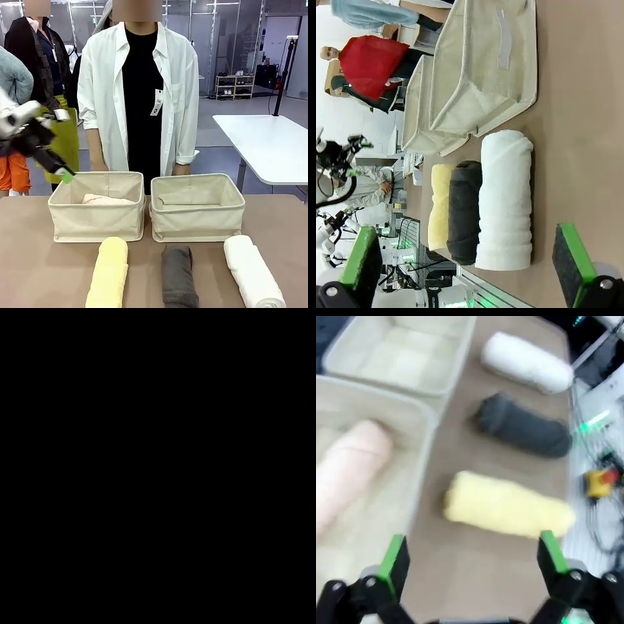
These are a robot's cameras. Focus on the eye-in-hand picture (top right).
| required jaw opening for the white towel @ (505,201) (cm) | 8 |
| object length the white towel @ (505,201) (cm) | 20 |
| the white towel @ (505,201) camera depth (cm) | 44 |
